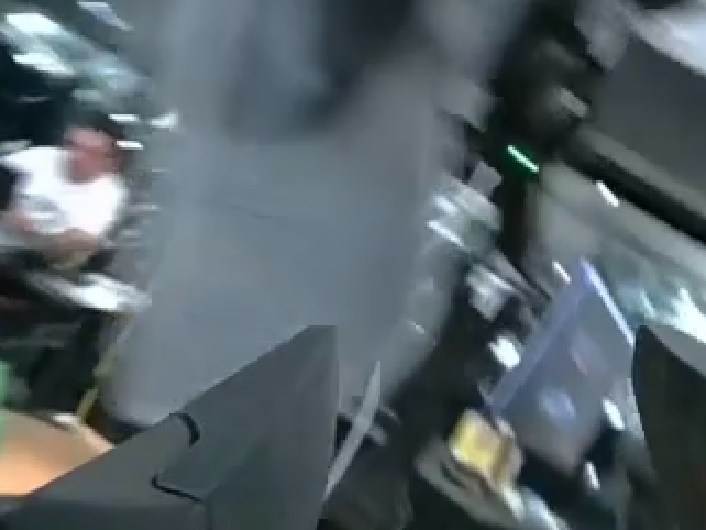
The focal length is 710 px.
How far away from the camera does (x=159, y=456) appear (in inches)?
2.65

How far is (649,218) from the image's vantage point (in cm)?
355.8

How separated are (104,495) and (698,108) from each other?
3783mm

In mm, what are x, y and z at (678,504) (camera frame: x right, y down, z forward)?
(39, 28, 83)

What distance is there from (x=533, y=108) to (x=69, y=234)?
2.533m

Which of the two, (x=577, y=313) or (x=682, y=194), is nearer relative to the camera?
(x=577, y=313)

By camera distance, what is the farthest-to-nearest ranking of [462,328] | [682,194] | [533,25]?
[682,194] → [462,328] → [533,25]

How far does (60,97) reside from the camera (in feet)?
12.775

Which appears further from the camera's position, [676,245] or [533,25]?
[676,245]

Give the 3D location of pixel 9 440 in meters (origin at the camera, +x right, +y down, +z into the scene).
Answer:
(-0.312, 0.160, 0.679)

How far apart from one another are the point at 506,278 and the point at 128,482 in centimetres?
67.5

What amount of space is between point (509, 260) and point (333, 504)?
1.005ft

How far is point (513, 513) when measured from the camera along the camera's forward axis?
1.516 meters

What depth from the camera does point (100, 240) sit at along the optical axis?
9.429 ft

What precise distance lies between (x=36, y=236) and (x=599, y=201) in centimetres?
263.9

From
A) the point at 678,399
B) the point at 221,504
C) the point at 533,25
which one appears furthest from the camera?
the point at 533,25

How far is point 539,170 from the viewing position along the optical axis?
501mm

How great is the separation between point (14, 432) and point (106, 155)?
241.6 centimetres

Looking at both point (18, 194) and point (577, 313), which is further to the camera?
point (18, 194)

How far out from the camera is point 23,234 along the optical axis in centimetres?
235.3

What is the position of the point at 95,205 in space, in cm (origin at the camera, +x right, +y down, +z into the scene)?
(-101.9, -24.1, 291.2)

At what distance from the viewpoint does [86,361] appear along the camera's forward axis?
245.2 centimetres

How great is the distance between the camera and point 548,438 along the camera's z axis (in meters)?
1.613
